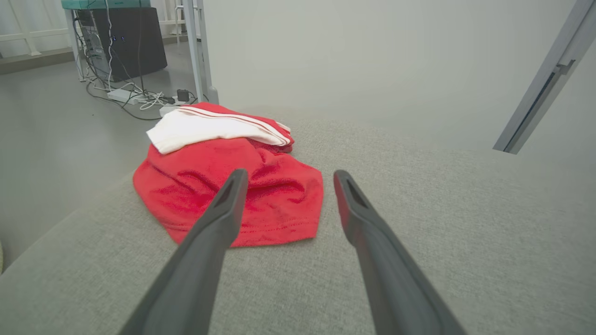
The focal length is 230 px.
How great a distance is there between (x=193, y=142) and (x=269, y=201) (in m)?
0.109

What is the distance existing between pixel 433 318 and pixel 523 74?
0.754 meters

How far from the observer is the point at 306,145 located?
33.1cm

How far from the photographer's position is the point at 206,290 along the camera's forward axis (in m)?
0.063

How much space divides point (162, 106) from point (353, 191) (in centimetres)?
157.1

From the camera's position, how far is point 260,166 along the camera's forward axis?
8.27 inches

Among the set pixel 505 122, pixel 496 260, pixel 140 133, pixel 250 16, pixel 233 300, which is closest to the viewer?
pixel 233 300

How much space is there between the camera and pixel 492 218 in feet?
0.745

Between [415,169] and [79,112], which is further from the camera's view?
[79,112]

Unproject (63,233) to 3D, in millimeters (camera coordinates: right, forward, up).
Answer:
(-221, 205, -68)

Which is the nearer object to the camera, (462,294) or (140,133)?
(462,294)

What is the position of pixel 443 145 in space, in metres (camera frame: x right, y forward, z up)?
(0.234, 0.362, 0.025)

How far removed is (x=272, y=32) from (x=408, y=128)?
0.521m

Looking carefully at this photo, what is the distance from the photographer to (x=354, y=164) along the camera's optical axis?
0.298m

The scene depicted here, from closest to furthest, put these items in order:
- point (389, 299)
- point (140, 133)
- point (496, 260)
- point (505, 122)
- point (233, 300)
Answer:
point (389, 299) < point (233, 300) < point (496, 260) < point (505, 122) < point (140, 133)

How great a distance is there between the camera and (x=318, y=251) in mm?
192

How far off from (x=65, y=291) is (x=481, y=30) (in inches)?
32.51

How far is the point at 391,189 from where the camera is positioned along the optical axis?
0.257 m

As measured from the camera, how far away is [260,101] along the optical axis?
2.862 ft

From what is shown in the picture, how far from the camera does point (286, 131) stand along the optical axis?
0.999ft

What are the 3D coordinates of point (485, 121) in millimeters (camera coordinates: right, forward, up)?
(522, 615, 110)

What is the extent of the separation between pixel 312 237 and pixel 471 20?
652 millimetres

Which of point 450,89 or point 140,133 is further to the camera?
point 140,133
